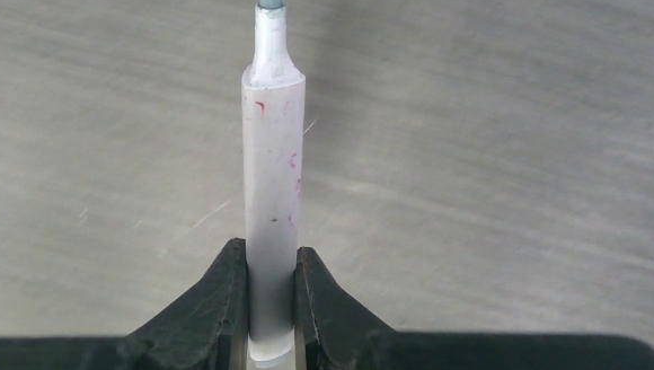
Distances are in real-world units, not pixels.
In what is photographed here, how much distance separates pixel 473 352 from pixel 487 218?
0.642 ft

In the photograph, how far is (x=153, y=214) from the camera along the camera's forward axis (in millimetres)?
215

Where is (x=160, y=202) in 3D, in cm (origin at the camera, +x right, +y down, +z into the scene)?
(-7.5, 0.8, 21.3)

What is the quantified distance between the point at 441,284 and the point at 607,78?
10.9cm

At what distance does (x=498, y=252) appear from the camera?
22.7 cm

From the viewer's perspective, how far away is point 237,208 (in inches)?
8.48

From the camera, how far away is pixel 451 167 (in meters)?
0.21

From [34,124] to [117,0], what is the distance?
66 millimetres

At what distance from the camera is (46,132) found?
0.658ft

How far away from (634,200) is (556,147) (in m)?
0.04

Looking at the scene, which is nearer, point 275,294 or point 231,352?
point 231,352

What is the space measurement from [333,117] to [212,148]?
53mm

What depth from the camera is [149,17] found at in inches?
7.34

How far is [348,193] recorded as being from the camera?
0.21 meters

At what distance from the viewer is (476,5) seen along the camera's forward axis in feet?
0.62

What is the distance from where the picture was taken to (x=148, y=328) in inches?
3.23

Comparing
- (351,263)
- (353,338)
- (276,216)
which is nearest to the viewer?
(353,338)

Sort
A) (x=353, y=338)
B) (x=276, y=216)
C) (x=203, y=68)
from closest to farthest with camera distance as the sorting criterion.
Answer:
(x=353, y=338), (x=276, y=216), (x=203, y=68)

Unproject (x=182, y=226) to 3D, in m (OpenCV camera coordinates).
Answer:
(-0.066, 0.019, 0.218)

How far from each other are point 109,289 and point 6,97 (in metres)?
0.10

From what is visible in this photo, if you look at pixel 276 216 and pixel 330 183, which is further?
pixel 330 183

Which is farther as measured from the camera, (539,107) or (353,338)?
(539,107)

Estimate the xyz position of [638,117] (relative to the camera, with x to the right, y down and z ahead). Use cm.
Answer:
(12.4, -2.7, 20.7)
